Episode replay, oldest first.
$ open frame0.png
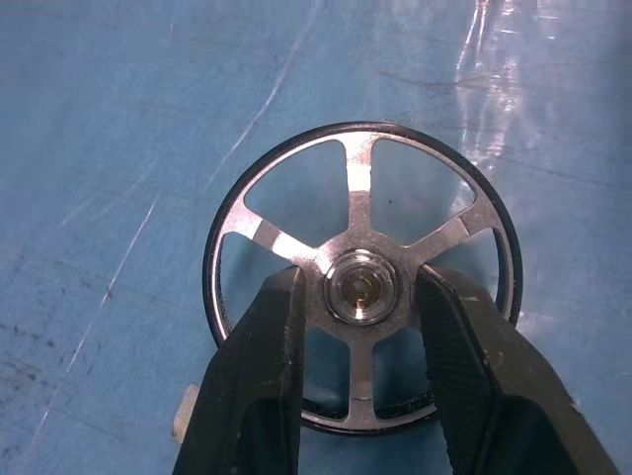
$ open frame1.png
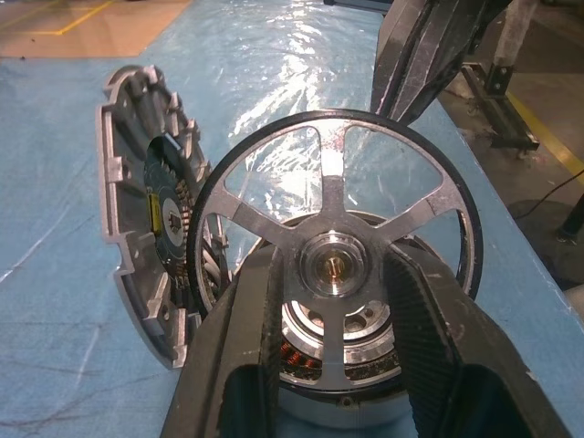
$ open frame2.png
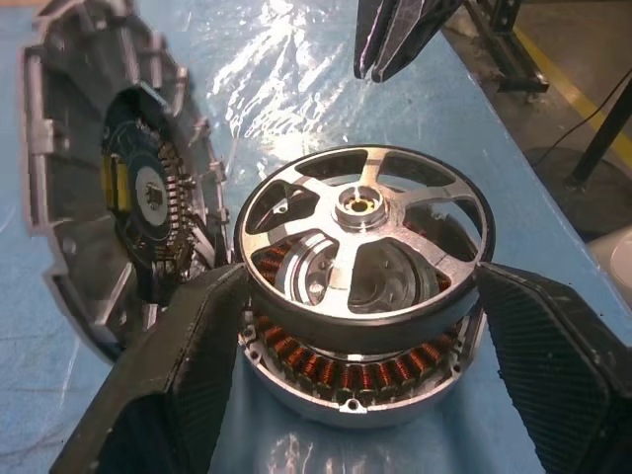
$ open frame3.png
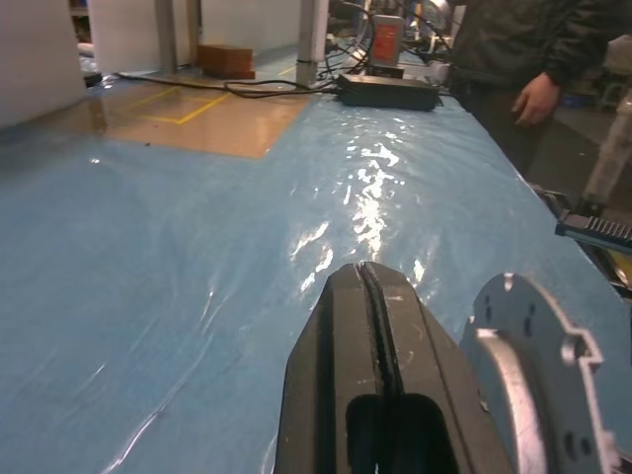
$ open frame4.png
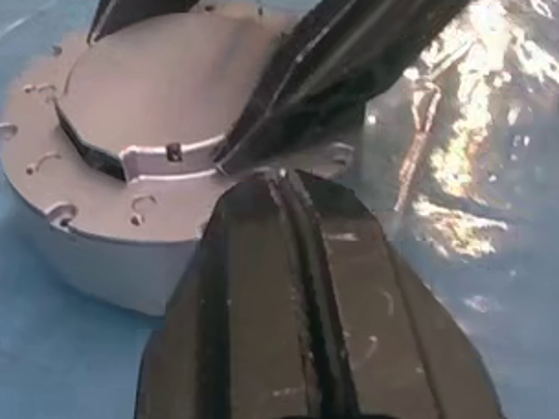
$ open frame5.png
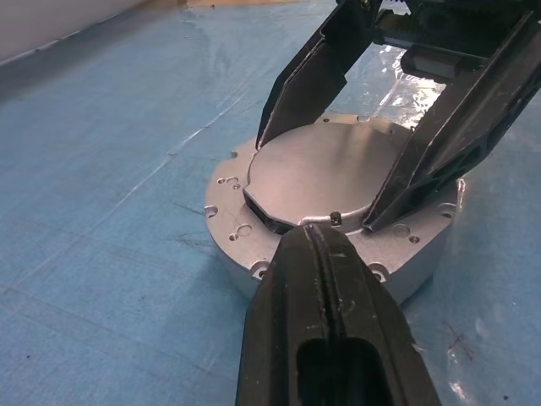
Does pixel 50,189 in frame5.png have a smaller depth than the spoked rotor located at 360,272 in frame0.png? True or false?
False.

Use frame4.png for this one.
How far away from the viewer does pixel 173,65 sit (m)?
0.177 m.

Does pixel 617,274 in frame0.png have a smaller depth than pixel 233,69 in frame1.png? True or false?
True.

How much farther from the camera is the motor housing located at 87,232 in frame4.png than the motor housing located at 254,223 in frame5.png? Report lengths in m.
0.034 m.

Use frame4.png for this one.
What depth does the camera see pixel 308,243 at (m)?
0.079 m.

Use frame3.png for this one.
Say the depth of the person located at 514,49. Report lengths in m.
0.954 m.

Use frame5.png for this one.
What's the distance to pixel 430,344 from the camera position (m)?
0.108 m.

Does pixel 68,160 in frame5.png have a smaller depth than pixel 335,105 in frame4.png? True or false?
False.

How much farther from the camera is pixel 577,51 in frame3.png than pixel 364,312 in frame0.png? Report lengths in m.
0.764 m.

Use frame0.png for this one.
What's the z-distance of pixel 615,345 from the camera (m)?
0.109 m.

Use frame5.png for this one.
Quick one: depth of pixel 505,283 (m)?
0.118 m.

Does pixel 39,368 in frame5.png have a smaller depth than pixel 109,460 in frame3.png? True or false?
True.

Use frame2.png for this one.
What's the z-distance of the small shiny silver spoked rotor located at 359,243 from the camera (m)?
0.117 m.

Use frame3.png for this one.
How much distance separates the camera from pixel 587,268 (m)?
0.332 m.

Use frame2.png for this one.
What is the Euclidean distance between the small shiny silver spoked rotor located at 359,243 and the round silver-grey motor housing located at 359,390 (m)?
0.044 m.

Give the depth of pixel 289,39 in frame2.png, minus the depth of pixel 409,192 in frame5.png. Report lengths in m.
0.233 m.

